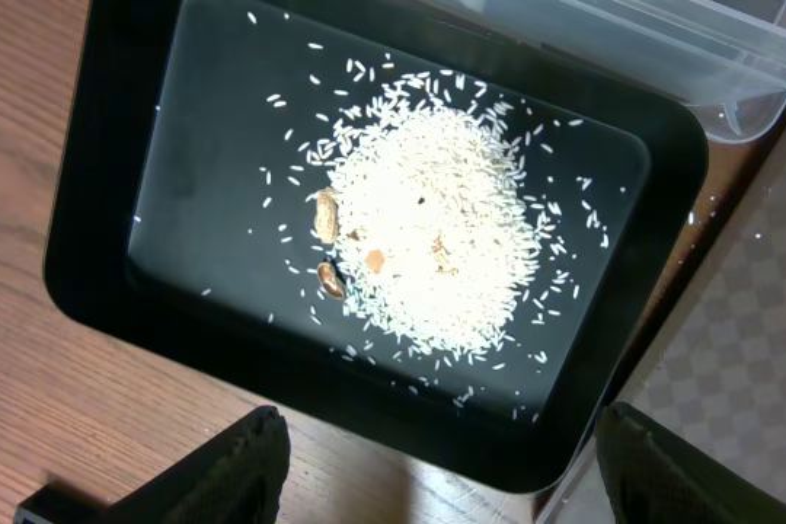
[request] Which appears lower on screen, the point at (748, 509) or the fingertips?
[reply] The point at (748, 509)
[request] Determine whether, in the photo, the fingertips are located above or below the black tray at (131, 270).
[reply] Below
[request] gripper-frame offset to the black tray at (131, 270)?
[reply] Left by 17.4 centimeters, then down by 4.9 centimeters, then forward by 16.8 centimeters
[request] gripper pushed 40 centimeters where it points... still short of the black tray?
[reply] No
